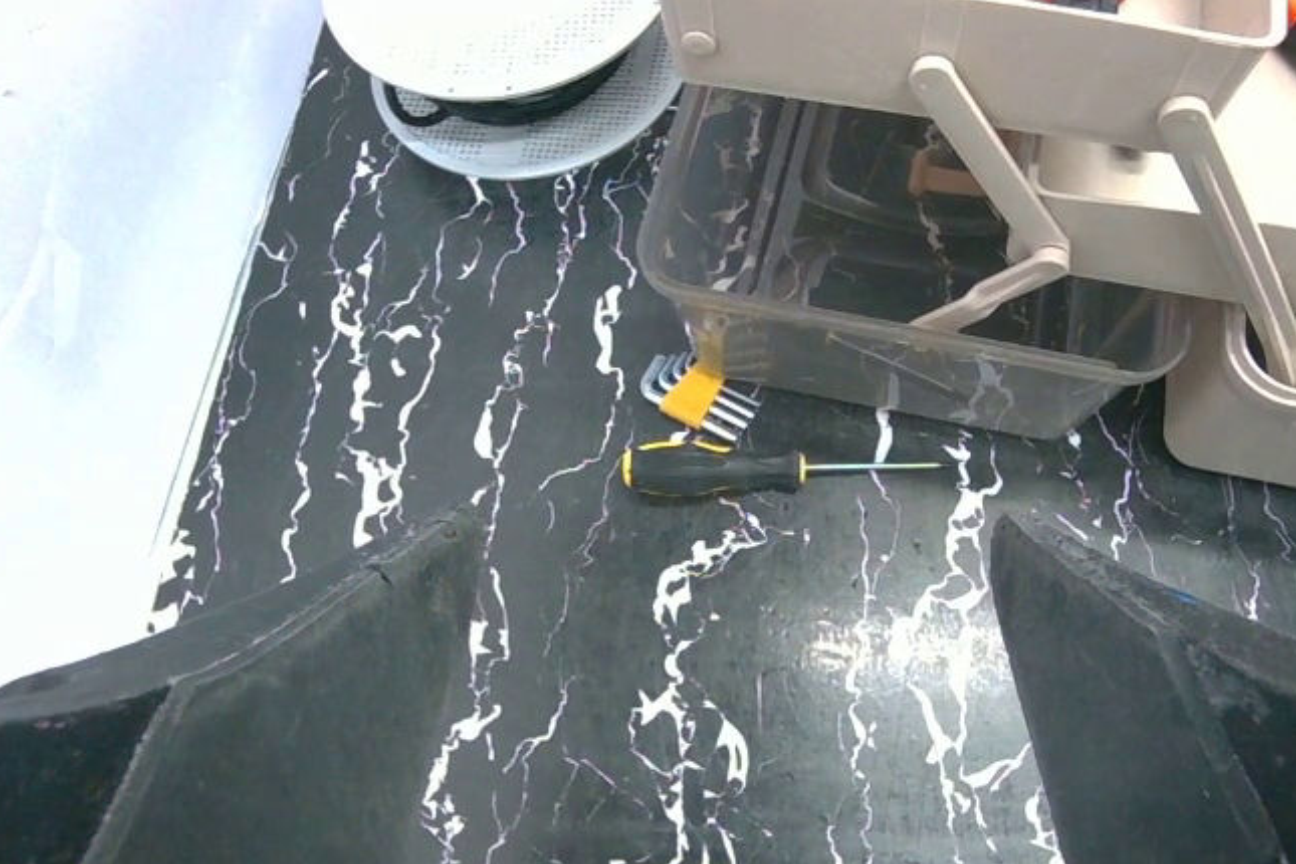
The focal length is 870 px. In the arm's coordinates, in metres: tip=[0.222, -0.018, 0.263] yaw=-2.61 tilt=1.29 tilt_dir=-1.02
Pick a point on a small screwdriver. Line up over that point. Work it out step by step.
Small screwdriver: at (670, 467)
Where the gripper would land: (760, 697)
Gap right in the image ≈ -0.040 m
Gap up in the image ≈ 0.099 m
Image right, in the arm's axes = (cos(yaw), sin(yaw)) = (cos(-2.61), sin(-2.61)) = (-0.862, -0.507)
Image up, in the arm's axes = (-sin(yaw), cos(yaw)) = (0.507, -0.862)
Move = gap right × image right + gap up × image up = -0.040 × (-0.862, -0.507) + 0.099 × (0.507, -0.862) = (0.085, -0.065) m
Target = tip + move = (0.222, -0.018) + (0.085, -0.065) = (0.307, -0.083) m
Length of the move = √(0.085² + (-0.065)²) = 0.107 m
Lined up before the move (within 0.02 m)? 0.107 ≥ 0.02, so no
